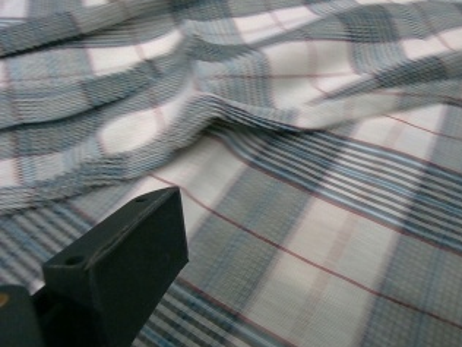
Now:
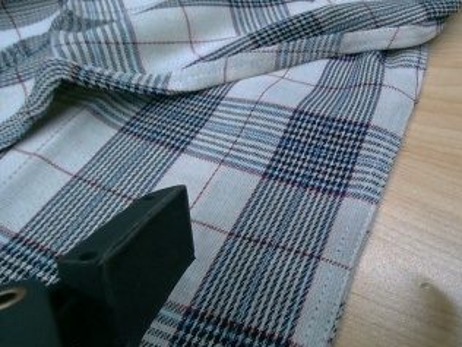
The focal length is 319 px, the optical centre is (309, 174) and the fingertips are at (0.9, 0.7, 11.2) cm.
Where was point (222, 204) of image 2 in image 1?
[366, 259]
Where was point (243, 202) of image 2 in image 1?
[386, 260]
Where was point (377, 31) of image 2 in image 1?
out of view
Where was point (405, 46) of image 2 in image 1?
out of view
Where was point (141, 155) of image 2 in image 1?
[273, 195]
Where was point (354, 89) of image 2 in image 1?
out of view
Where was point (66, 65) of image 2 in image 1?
[218, 102]
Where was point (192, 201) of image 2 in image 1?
[333, 252]
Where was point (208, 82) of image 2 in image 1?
[332, 121]
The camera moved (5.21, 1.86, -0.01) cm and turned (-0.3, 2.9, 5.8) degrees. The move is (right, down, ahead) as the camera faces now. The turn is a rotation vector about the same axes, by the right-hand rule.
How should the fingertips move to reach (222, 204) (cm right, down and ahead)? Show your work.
Match in image 1: (366, 259)
Lens distortion: small
Corrected for the turn = (366, 259) rotated by (0.3, -2.9, -5.8) degrees = (358, 251)
Shift in x = 358 - 222 = 136 px
Pixels from centre = 358 - 309 = 49 px
Depth = (focal length * move right - pixels from centre * move ahead) / shift = (319 * 5.21 - 49 * (-0.01)) / 136 = (1661.99 - (-0.49)) / 136 = 1662.48 / 136 = 12.2 cm
Right of the camera = (x - centre x) * depth / focal length = (222 - 309) * 12.2 / 319 = -3.3 cm
Down from the camera = (y - centre y) * depth / focal length = (204 - 174) * 12.2 / 319 = 1.1 cm
From the fingertips = (right, down, depth) - fingertips = (-3.3, 1.1, 12.2) - (0.9, 0.7, 11.2) = (-4.2, 0.4, 1.0) cm
Would closing now pinch that exact spot? maybe
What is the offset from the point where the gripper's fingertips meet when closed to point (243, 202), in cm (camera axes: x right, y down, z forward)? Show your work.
Match in image 1: (386, 260)
Lens distortion: small
Corrected for the turn = (386, 260) rotated by (0.3, -2.9, -5.8) degrees = (377, 250)
Shift in x = 377 - 243 = 134 px
Pixels from centre = 377 - 309 = 68 px
Depth = (focal length * move right - pixels from centre * move ahead) / shift = (319 * 5.21 - 68 * (-0.01)) / 134 = (1661.99 - (-0.68)) / 134 = 1662.67 / 134 = 12.4 cm
Right of the camera = (x - centre x) * depth / focal length = (243 - 309) * 12.4 / 319 = -2.6 cm
Down from the camera = (y - centre y) * depth / focal length = (202 - 174) * 12.4 / 319 = 1.1 cm
From the fingertips = (right, down, depth) - fingertips = (-2.6, 1.1, 12.4) - (0.9, 0.7, 11.2) = (-3.5, 0.4, 1.2) cm
Would closing now pinch that exact spot? maybe
